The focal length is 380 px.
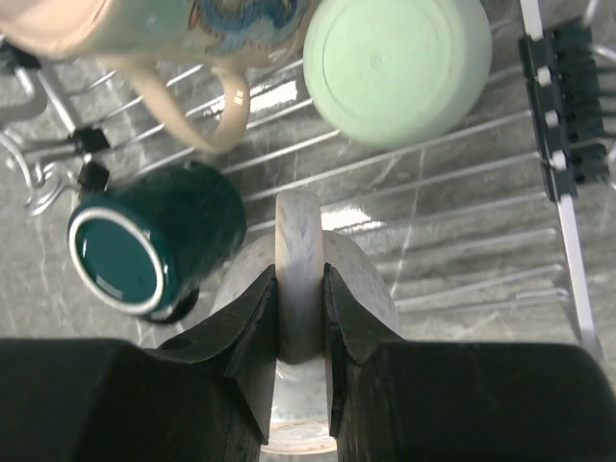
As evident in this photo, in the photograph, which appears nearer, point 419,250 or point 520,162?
point 520,162

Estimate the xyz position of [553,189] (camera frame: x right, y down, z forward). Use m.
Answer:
(0.120, -0.020, 0.188)

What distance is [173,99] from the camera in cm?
16.5

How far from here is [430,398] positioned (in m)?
0.030

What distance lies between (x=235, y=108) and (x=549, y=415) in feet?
0.729

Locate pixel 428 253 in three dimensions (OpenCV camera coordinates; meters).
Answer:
(0.090, 0.019, 0.298)

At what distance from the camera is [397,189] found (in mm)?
285

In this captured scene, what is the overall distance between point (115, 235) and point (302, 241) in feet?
0.452

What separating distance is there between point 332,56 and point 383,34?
0.67 inches

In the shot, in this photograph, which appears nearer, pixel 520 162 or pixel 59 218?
pixel 520 162

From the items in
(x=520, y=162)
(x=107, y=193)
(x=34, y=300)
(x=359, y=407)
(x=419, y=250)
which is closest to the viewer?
(x=359, y=407)

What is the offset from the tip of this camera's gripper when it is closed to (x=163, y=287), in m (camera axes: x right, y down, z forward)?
(-0.084, 0.016, 0.072)

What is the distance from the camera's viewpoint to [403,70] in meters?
0.114

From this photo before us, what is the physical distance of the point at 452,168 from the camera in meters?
0.266

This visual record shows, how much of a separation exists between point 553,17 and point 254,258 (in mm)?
218

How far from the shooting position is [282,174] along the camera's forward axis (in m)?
0.311

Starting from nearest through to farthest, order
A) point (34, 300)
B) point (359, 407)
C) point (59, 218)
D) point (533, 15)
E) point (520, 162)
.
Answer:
point (359, 407)
point (533, 15)
point (520, 162)
point (59, 218)
point (34, 300)

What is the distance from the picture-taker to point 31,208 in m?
0.291

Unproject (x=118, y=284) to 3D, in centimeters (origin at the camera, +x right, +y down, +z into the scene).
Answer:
(-12.2, 3.4, 23.2)

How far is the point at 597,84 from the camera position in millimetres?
172

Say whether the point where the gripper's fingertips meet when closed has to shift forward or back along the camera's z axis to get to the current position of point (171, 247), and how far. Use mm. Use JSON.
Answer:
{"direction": "forward", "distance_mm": 70}

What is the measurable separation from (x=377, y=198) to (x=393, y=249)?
45 millimetres

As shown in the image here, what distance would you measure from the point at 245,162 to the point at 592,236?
0.262m

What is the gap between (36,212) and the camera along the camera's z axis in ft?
0.937

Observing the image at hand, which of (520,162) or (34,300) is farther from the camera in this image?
(34,300)

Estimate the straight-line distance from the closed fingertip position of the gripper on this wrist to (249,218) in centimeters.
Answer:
19.9

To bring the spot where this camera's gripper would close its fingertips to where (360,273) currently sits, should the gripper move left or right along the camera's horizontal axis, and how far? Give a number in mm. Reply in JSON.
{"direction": "right", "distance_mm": 23}
